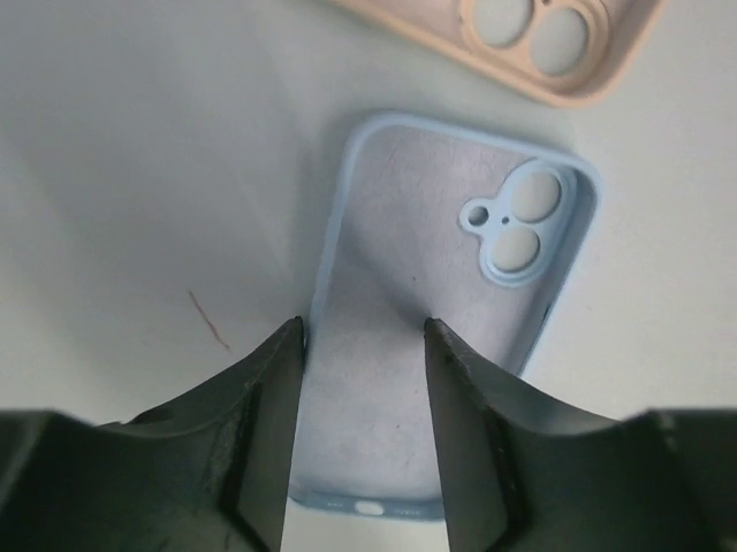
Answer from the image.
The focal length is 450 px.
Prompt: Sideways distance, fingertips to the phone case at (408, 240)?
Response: Right: 0.013 m.

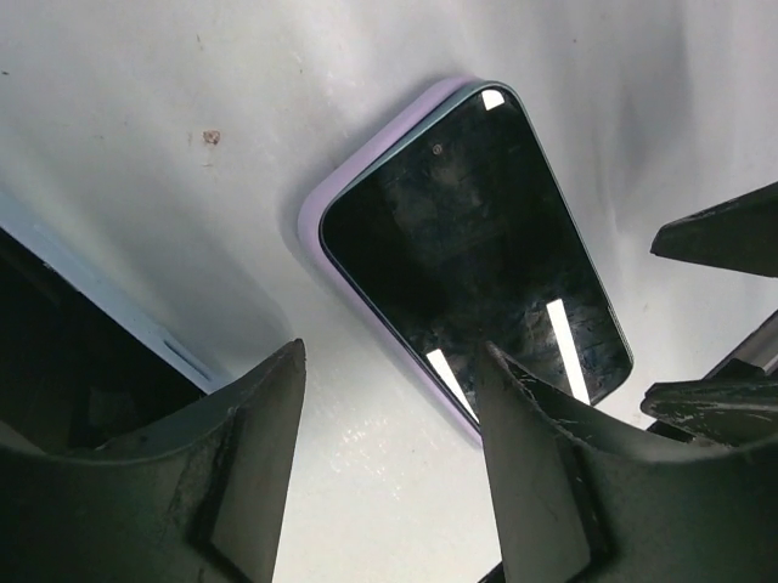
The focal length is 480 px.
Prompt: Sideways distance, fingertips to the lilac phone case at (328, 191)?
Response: Left: 0.016 m.

